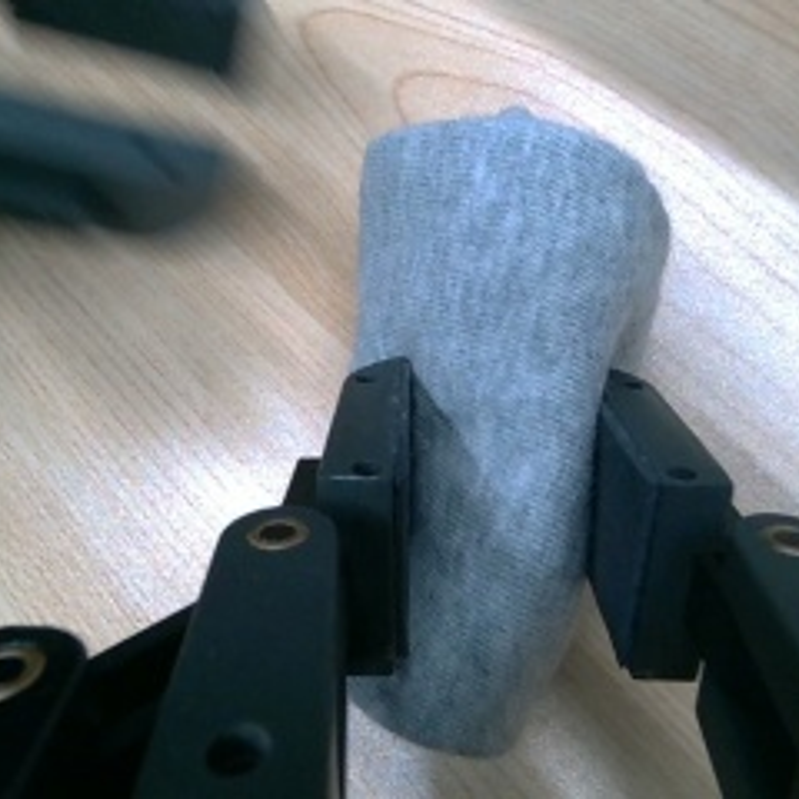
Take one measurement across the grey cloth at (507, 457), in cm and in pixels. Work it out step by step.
Actual span ≈ 7.8 cm
Endpoints: (499, 751), (518, 112)
Span in the image = √((518 - 499)² + (751 - 112)²) = 639 px
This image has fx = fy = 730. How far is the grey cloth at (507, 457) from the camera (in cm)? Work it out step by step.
Distance = focal length · actual span / span in the image = 730 · 7.8 / 639 = 8.9 cm
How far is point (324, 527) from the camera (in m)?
0.066
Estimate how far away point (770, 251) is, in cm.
11.9
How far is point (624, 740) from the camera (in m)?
0.107
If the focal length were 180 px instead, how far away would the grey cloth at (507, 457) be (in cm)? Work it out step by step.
Distance = focal length · actual span / span in the image = 180 · 7.8 / 639 = 2.2 cm
